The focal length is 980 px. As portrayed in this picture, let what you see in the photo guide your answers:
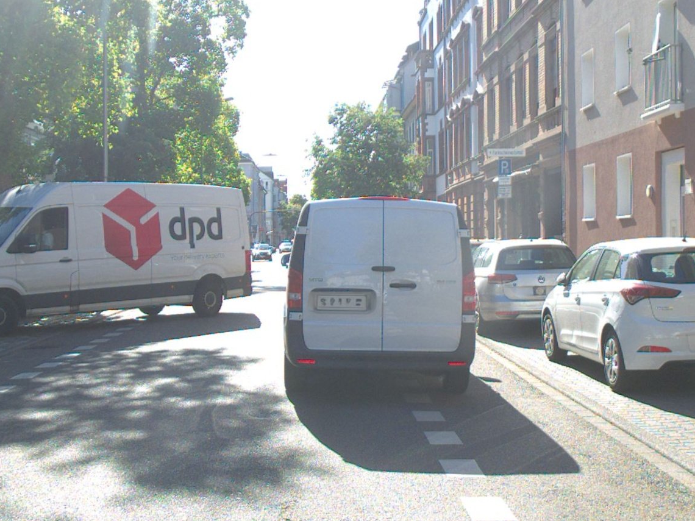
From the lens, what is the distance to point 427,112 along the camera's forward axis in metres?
59.1

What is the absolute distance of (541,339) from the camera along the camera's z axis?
15104 mm

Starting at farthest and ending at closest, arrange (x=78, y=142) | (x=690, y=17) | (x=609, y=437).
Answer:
(x=78, y=142) → (x=690, y=17) → (x=609, y=437)

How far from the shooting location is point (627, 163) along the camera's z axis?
23.3 m

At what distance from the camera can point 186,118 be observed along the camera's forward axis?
48.4 metres

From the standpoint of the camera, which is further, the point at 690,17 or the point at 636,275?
the point at 690,17

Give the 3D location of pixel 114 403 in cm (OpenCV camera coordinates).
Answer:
(-223, 130, 948)

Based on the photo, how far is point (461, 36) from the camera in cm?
4684

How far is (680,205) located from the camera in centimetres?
2043

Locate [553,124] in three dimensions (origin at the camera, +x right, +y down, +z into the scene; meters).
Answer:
(6.25, -3.95, 29.73)

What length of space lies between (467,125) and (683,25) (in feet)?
89.6

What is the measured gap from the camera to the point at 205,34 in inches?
1983

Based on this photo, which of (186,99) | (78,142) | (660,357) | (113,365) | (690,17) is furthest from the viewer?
(186,99)

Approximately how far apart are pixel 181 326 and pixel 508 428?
34.9 feet

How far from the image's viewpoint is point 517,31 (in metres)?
35.3

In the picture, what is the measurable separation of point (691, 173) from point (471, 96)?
2668 centimetres

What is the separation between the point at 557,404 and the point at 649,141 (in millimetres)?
13149

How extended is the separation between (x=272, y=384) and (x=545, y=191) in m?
21.8

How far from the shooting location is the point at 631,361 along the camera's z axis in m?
9.59

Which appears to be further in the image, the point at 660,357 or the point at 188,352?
the point at 188,352

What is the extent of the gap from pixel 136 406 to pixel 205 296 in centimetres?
1040

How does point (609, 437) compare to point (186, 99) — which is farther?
point (186, 99)

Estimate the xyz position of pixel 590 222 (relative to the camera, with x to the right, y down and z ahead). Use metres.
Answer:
(6.37, -0.95, 25.73)
